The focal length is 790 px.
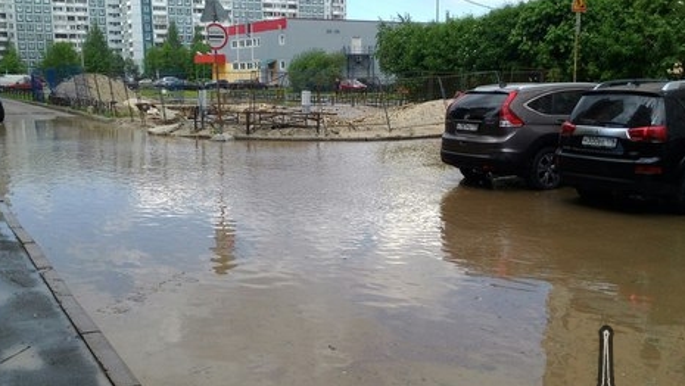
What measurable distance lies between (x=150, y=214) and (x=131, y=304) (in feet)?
13.4

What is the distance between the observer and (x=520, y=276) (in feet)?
24.0

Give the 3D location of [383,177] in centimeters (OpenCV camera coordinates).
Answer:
(74, -28, 1407)

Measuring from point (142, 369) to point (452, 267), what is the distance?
3.53 metres

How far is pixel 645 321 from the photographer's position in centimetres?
593

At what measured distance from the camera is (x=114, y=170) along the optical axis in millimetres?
15138

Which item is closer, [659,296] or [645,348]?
[645,348]

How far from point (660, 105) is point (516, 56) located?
22.6m

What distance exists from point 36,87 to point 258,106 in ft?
59.9

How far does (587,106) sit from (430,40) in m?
28.3

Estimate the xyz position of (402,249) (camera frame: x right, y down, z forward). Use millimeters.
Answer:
(643, 604, 8366)

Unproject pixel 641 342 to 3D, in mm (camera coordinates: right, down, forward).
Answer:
(2087, 1044, 5479)

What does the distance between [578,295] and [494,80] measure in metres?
25.6

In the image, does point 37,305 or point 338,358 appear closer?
point 338,358

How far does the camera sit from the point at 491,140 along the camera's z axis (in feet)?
39.0

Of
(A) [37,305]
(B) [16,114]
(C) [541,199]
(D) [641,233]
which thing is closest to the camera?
(A) [37,305]

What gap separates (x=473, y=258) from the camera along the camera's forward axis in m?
8.02

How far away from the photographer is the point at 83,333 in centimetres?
550

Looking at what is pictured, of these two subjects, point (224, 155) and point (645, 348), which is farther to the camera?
point (224, 155)

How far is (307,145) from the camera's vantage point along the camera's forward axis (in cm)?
2068

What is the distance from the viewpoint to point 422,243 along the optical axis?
28.4 feet

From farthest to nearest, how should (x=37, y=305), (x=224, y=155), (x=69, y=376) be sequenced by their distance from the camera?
1. (x=224, y=155)
2. (x=37, y=305)
3. (x=69, y=376)

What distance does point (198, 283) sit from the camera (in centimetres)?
705
